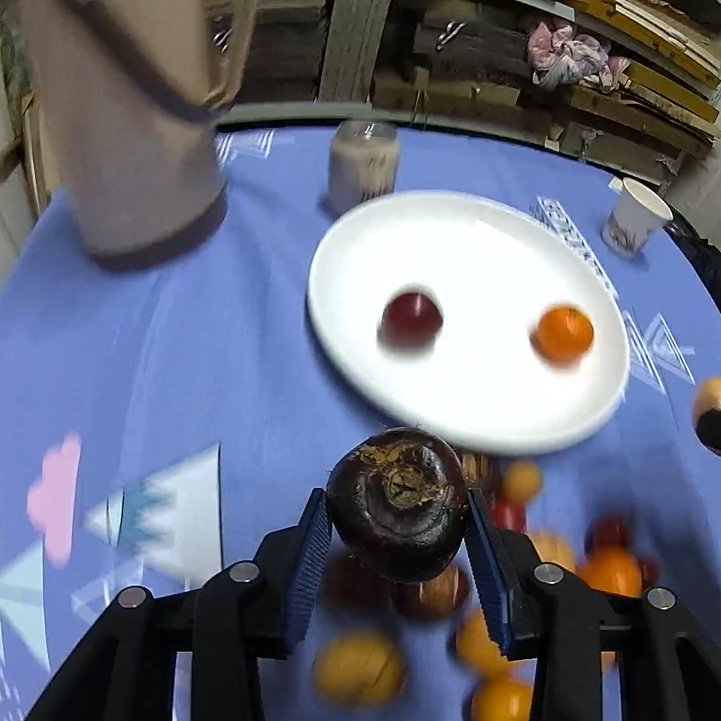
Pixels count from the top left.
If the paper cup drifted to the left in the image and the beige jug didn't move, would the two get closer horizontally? yes
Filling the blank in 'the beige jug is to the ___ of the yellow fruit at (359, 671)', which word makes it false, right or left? right
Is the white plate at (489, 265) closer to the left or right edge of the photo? right
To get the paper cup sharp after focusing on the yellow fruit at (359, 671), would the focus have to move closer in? no
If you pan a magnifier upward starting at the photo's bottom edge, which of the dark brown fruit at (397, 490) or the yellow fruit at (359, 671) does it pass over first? the yellow fruit
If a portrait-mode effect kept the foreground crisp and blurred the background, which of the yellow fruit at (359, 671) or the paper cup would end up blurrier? the paper cup
